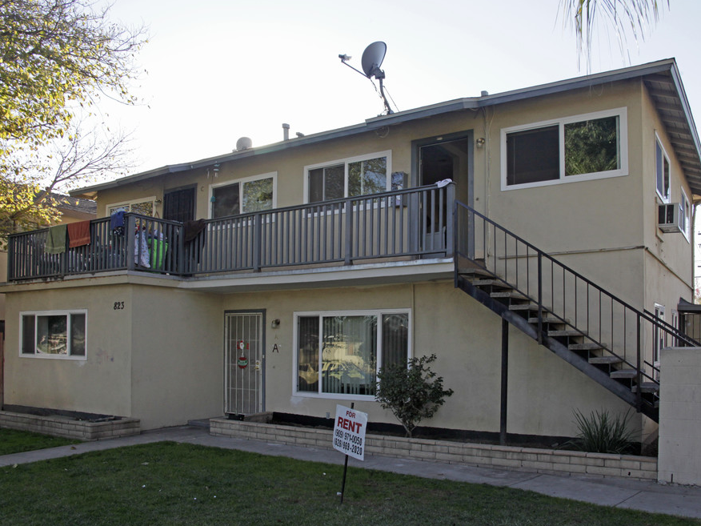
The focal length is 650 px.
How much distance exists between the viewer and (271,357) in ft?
43.5

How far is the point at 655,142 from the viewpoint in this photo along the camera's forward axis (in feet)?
34.2

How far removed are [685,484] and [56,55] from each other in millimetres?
13277

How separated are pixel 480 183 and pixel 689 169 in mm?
6007

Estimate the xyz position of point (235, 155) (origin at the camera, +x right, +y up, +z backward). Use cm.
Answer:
(-243, 228, -1384)

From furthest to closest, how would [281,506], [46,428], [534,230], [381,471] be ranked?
[46,428] → [534,230] → [381,471] → [281,506]

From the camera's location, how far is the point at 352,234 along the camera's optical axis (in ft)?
36.9

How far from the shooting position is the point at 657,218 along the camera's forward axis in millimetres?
10242

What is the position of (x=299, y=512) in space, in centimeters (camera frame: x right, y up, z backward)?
(-51, -253, -659)

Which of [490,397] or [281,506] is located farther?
[490,397]

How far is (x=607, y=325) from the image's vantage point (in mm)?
9413

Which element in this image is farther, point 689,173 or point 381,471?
point 689,173

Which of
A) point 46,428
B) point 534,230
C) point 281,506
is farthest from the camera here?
point 46,428

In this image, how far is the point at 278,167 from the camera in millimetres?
13663

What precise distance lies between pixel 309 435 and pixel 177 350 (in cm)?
396

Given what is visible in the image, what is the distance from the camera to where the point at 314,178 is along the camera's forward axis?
43.1 feet

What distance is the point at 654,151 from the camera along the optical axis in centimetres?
1030

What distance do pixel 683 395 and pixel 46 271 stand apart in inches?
502

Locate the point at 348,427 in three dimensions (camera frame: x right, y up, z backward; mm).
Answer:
(-19, -1772, -7009)

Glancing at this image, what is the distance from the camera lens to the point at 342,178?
499 inches

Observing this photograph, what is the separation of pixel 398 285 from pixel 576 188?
3.46 m

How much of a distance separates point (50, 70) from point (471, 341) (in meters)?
9.99

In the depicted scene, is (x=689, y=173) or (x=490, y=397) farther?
(x=689, y=173)
